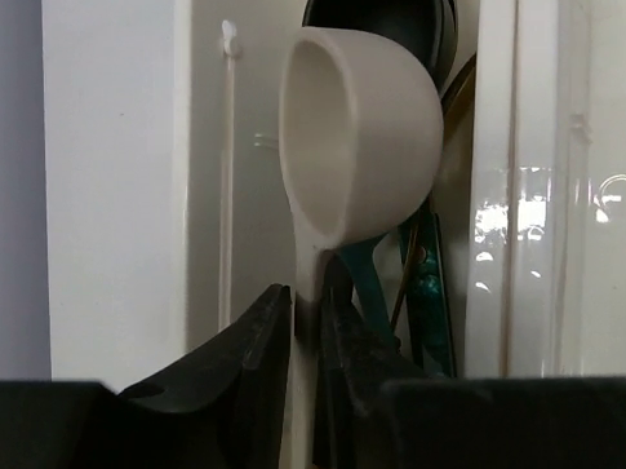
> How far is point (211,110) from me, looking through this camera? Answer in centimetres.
15.5 centimetres from the camera.
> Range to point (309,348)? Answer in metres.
0.144 metres, roughly.
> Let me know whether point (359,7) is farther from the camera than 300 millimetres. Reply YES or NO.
NO
